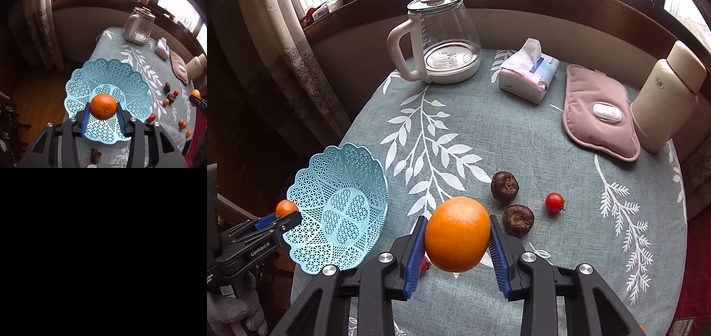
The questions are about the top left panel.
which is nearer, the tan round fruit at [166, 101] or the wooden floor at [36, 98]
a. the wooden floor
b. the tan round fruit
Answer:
b
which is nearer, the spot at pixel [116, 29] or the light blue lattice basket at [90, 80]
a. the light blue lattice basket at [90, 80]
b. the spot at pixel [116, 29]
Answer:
a
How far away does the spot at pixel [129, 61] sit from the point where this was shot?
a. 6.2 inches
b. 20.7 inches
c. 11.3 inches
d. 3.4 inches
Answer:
c
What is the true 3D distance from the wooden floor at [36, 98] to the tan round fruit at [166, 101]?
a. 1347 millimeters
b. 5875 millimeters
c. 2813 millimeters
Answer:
a
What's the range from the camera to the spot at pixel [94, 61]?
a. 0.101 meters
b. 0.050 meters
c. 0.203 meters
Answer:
c
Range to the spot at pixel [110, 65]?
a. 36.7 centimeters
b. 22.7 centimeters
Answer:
b
